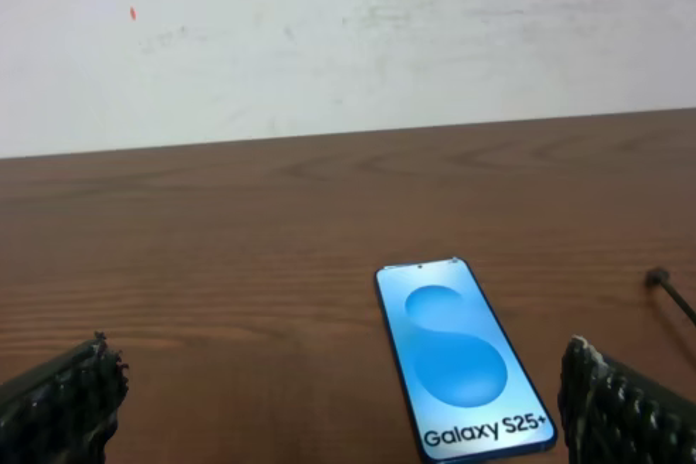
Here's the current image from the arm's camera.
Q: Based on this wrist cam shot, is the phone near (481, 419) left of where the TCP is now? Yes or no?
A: No.
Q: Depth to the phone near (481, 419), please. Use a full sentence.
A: From where the picture was taken, the phone near (481, 419) is about 25.5 centimetres away.
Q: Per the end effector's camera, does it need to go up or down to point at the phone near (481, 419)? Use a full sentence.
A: To point straight at the phone near (481, 419), the robot's hand shifts in its camera picture down.
